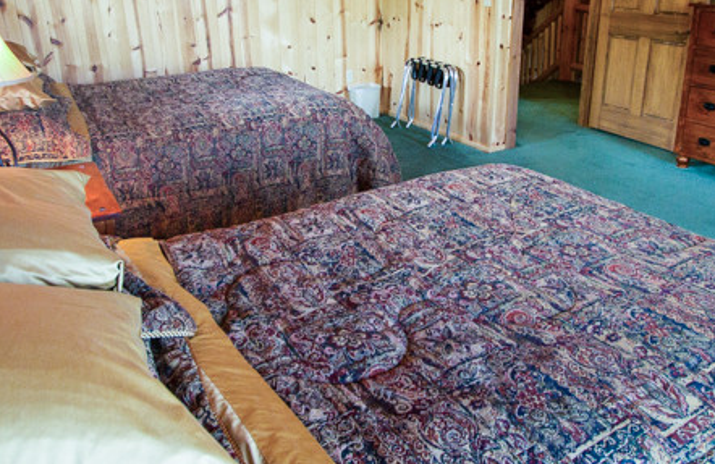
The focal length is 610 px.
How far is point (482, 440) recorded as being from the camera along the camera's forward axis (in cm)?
106

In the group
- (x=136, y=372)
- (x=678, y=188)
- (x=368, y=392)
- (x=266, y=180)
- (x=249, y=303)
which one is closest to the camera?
(x=136, y=372)

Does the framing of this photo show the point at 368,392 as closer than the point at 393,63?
Yes

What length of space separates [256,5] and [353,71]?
3.62 ft

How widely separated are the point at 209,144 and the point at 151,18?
2208 millimetres

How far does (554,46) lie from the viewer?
7.16 m

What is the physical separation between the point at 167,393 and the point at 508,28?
13.7ft

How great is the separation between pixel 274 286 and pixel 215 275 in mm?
174

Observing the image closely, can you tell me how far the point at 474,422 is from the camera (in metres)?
1.10

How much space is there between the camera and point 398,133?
207 inches

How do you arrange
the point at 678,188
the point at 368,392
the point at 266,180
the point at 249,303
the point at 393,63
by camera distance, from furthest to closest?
the point at 393,63 → the point at 678,188 → the point at 266,180 → the point at 249,303 → the point at 368,392

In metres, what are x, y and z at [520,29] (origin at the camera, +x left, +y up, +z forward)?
(-1.25, 1.56, 4.48)

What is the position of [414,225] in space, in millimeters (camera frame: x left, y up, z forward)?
(-181, 25, 1883)

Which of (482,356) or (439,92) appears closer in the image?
(482,356)

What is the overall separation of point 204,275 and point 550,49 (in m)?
6.63

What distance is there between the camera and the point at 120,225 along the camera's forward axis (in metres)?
2.90

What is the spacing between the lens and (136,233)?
9.69ft

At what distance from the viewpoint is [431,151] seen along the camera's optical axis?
476 centimetres

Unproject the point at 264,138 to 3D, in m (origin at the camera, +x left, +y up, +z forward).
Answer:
(0.47, 0.49, 3.11)

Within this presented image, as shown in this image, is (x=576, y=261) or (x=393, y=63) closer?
(x=576, y=261)

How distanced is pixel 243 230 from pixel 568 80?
20.8 feet

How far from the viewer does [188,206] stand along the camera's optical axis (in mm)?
3022

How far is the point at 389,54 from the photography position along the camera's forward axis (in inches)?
221
